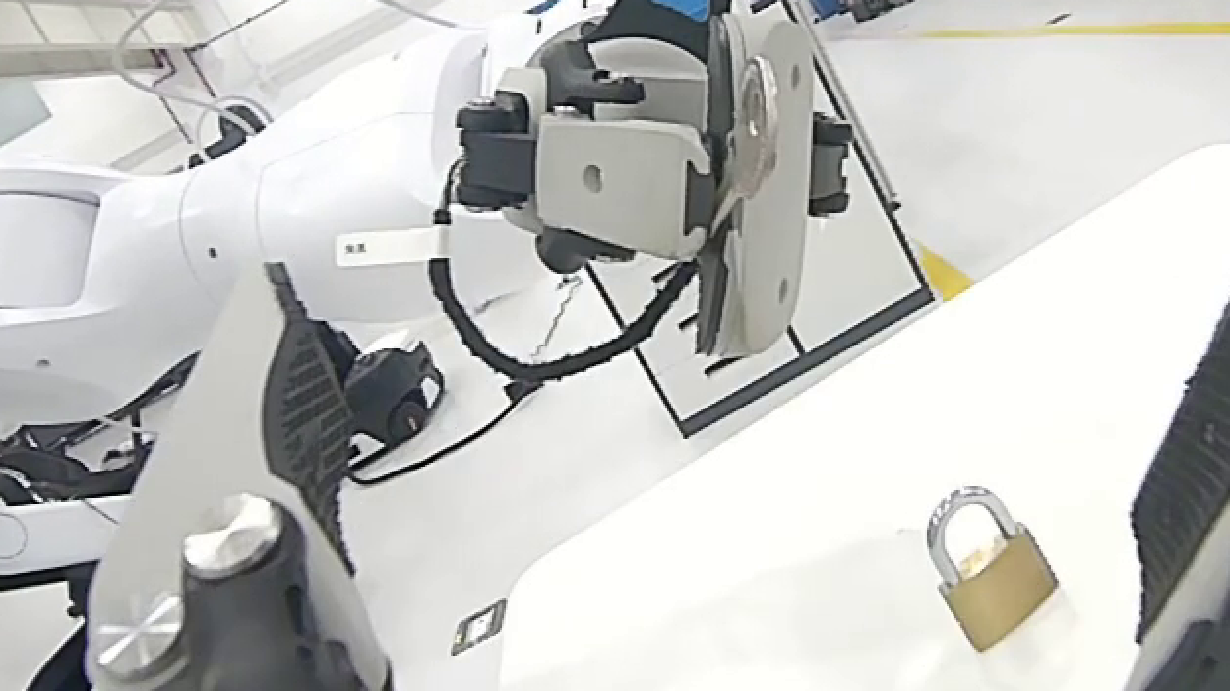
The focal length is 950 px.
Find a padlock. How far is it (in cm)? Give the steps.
Position in the image: (998, 581)
Endpoints: (940, 590), (1029, 531)
Size in the image = sqrt((1029 - 940)**2 + (590 - 531)**2) = 107 px
Actual size ~ 4.3 cm
Distance = focal length * actual size / size in the image = 950 * 4.3 / 107 = 38.2 cm
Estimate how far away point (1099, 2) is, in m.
4.580
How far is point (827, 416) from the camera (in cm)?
63.3
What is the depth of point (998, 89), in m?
4.119
